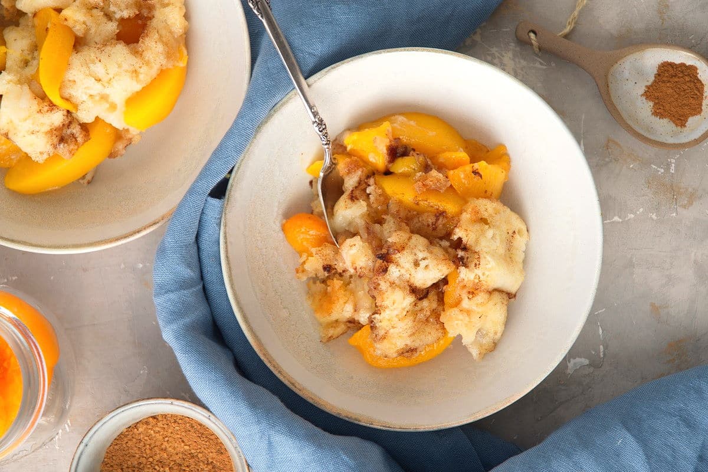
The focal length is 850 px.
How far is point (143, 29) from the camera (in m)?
0.43
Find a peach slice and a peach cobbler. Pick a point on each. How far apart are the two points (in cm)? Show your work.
Peach slice: at (61, 166), depth ≈ 42.3 cm
Peach cobbler: at (412, 242), depth ≈ 41.0 cm
Offset in the image plane ≈ 17.8 cm
Depth offset = 42.3 - 41.0 = 1.3 cm
Total distance = √(offset in the image plane² + depth offset²) = √(17.8² + 1.3²) = 17.8 cm
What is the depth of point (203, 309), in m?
0.47
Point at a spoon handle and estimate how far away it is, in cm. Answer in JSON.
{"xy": [567, 49], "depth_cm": 46.8}
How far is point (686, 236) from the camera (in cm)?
48.8
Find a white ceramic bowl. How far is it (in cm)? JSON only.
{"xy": [527, 193], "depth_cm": 44.5}
